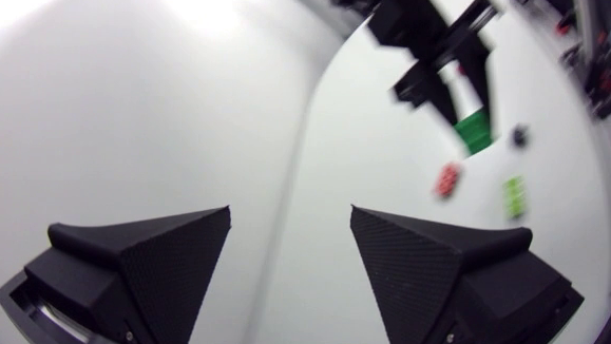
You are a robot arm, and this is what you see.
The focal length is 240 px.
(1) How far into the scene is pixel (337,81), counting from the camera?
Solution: 37.5 inches.
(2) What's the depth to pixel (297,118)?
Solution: 40.8 inches.
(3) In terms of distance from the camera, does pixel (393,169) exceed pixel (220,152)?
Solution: No.
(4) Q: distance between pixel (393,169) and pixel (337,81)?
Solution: 21.7 inches.
